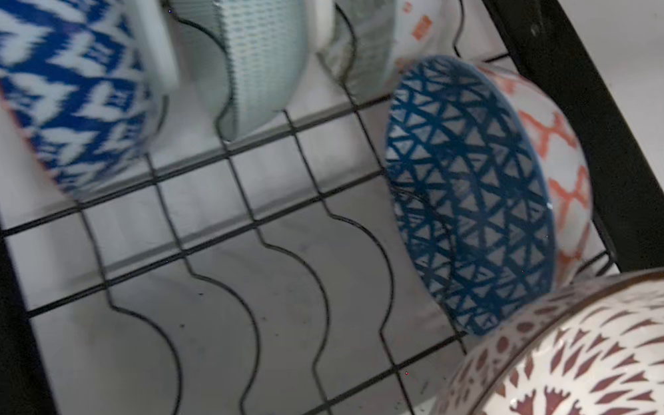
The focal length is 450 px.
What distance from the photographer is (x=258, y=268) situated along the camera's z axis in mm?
243

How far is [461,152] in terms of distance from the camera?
0.228 m

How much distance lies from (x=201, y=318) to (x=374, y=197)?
108 millimetres

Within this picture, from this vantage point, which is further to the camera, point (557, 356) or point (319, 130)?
point (319, 130)

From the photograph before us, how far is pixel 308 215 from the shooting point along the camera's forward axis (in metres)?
0.254

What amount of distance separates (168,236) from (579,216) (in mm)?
196

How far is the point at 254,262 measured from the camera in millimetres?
244

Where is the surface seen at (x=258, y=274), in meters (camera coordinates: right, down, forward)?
(-0.036, 0.033, 0.242)

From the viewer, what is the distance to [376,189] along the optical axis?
25.8 cm

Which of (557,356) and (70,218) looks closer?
(557,356)

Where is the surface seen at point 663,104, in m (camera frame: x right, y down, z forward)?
(0.231, -0.068, 0.287)

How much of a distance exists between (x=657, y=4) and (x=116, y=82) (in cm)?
35.8

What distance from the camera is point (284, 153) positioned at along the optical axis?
0.264 metres

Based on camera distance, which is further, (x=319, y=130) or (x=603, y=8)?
(x=603, y=8)

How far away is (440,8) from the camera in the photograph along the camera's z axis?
0.684 feet

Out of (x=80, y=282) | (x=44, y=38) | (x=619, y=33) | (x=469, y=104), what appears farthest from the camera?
(x=619, y=33)

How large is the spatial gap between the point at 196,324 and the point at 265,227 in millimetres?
57

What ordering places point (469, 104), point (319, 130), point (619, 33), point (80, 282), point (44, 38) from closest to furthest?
point (44, 38)
point (469, 104)
point (80, 282)
point (319, 130)
point (619, 33)

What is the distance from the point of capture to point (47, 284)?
24.3cm

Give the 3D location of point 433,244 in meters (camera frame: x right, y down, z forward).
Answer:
(0.056, 0.019, 0.239)

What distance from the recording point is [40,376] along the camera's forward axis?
20.6 cm

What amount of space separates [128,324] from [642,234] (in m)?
0.260

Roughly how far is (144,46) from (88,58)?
1.10 inches
